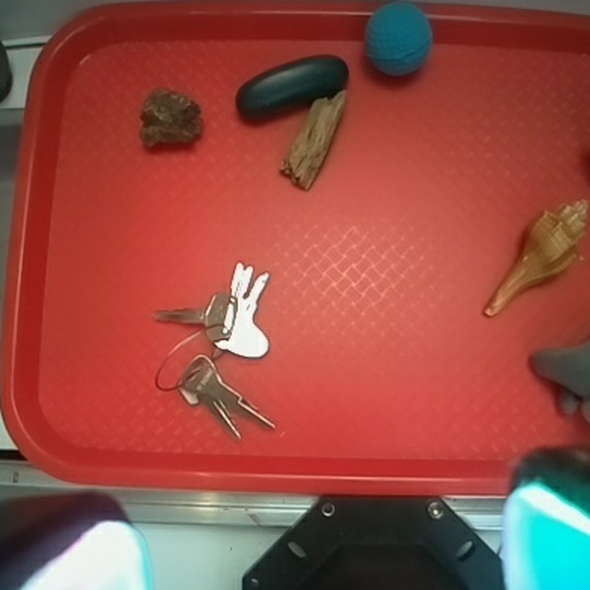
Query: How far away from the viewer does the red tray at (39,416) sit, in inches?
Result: Maybe 11.8 inches.
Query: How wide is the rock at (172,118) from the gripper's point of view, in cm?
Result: About 3.8 centimeters.
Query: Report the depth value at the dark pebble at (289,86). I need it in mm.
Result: 301 millimeters.
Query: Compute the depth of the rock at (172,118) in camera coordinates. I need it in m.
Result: About 0.301 meters from the camera.
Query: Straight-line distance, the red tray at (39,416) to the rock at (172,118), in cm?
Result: They're about 20.1 centimeters apart.
